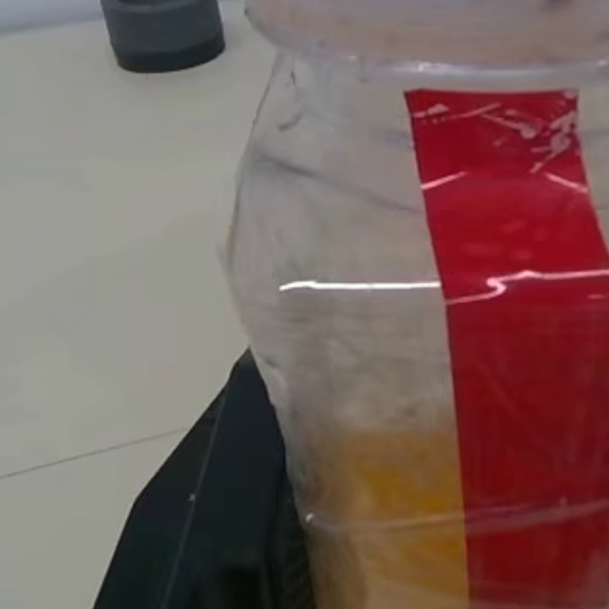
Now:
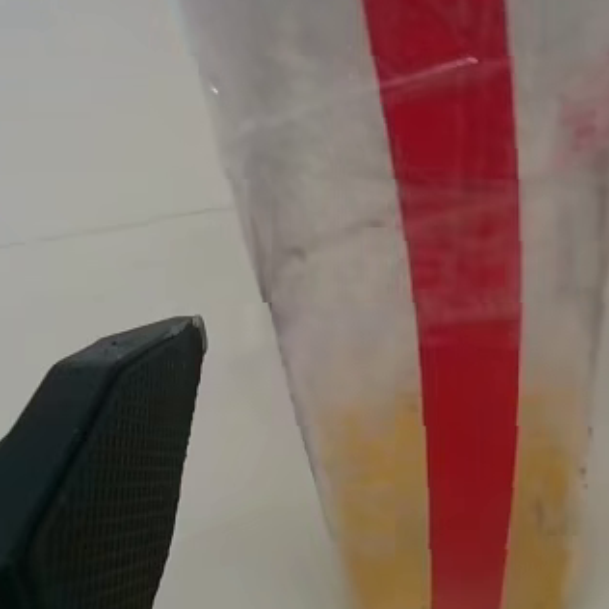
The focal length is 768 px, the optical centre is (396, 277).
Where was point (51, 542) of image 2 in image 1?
on the gripper
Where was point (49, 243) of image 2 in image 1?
out of view
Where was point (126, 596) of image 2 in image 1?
on the gripper
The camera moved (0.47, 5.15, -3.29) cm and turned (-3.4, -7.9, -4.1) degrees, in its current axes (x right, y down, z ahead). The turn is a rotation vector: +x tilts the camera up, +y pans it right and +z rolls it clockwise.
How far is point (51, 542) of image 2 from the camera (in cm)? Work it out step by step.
Match in image 1: it moves with the camera, so can't triangulate
Estimated depth ≈ 6.0 cm
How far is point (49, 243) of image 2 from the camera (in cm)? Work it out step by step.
Match in image 1: out of view, so can't triangulate
Estimated depth ≈ 24.1 cm
